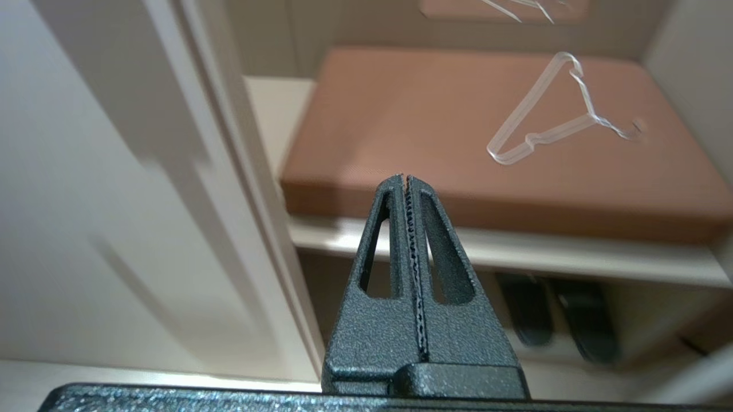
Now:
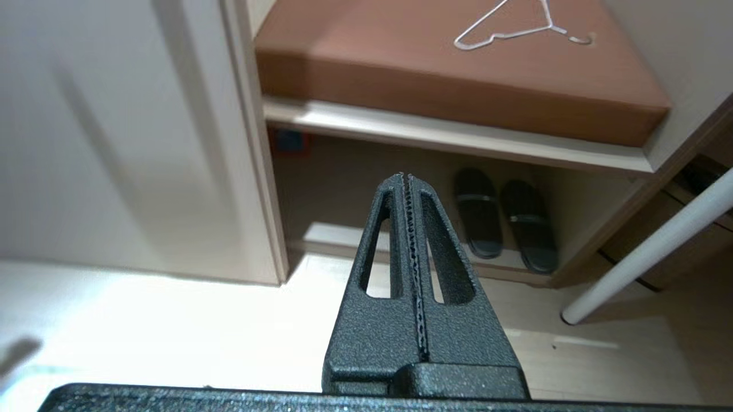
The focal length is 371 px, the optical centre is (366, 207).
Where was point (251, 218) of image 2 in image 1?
[288, 339]
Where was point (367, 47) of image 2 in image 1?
[398, 169]
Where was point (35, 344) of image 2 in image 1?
out of view
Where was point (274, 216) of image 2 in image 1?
[311, 332]
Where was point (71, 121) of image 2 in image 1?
[112, 274]
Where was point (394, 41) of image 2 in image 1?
[425, 157]
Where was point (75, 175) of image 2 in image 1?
[117, 309]
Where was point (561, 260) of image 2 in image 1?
[622, 349]
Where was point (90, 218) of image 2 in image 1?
[134, 336]
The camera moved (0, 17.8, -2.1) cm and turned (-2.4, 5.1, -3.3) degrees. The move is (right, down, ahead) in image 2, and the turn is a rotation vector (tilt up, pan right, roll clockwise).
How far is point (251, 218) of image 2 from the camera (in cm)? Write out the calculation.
Match in image 1: (288, 339)
Lens distortion: small
Without the rotation = (288, 339) rotated by (2.4, -5.1, 3.3) degrees = (247, 319)
Disparity in y = 319 - 218 = 101 px
Pixels from centre = 319 - 207 = 112 px
Depth = (focal length * move down - pixels from centre * move ahead) / disparity = (371 * 17.8 - 112 * (-2.1)) / 101 = (6603.8 - (-235.2)) / 101 = 6839 / 101 = 67.7 cm
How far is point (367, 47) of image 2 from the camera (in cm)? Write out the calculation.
Match in image 1: (398, 169)
Lens distortion: small
Without the rotation = (398, 169) rotated by (2.4, -5.1, 3.3) degrees = (368, 154)
Disparity in y = 154 - 47 = 107 px
Pixels from centre = 154 - 207 = -53 px
Depth = (focal length * move down - pixels from centre * move ahead) / disparity = (371 * 17.8 - (-53) * (-2.1)) / 107 = (6603.8 - 111.3) / 107 = 6492.5 / 107 = 60.7 cm
